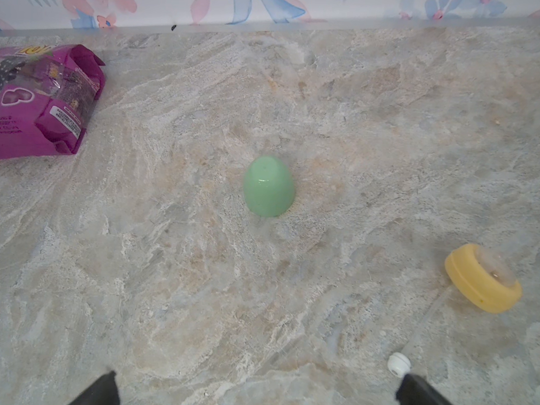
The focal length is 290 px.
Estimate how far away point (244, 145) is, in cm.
39.0
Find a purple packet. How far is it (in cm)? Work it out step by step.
Location: (38, 87)
Edges: (26, 47), (30, 155)
Size in the image = sqrt((30 - 26)^2 + (155 - 47)^2) = 108 px
Real size ≈ 14.3 cm
Distance = focal length * real size / size in the image = 290 * 14.3 / 108 = 38.4 cm
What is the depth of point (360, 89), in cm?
40.5
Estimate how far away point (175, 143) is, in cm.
40.3
